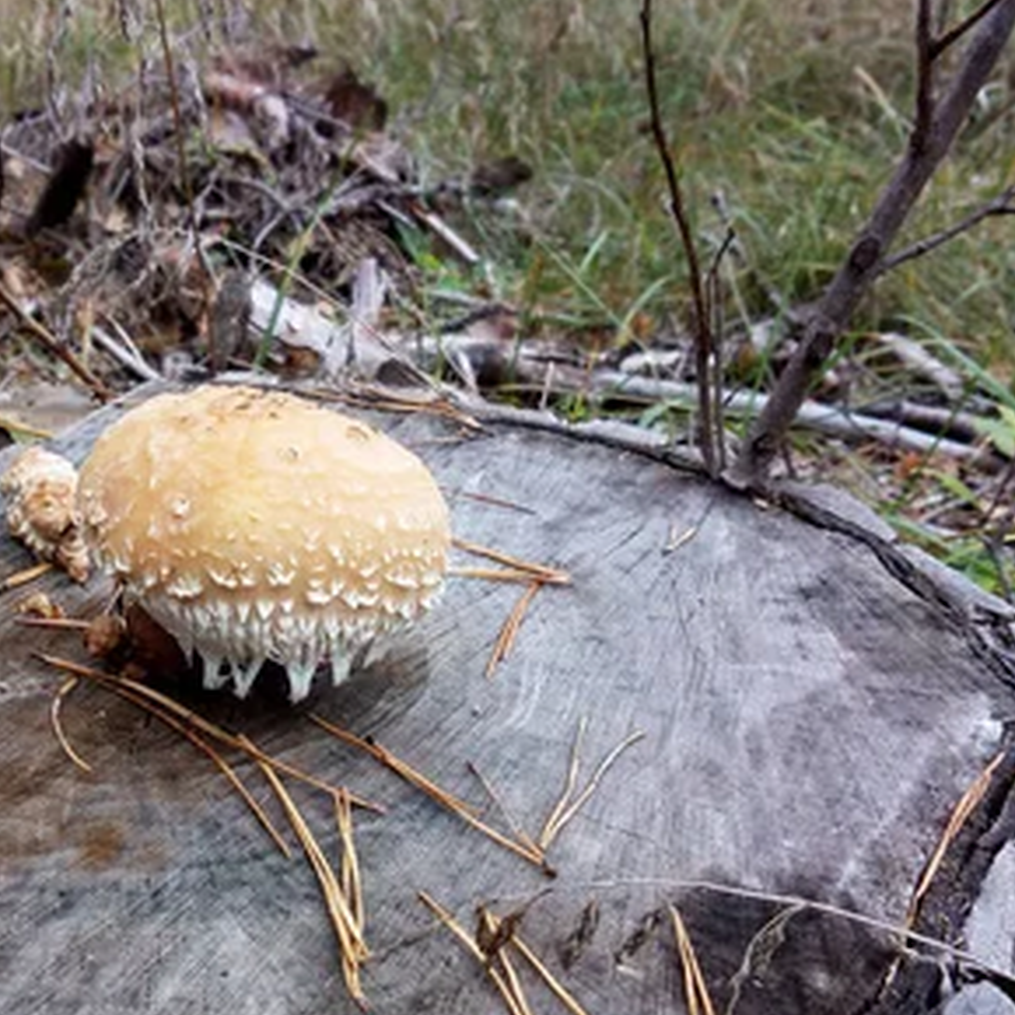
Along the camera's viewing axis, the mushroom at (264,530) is 421 millimeters out.
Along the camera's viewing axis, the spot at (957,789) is 425 millimeters out.
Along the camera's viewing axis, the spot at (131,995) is 366 millimeters out.
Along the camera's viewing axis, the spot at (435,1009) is 368 millimeters out.
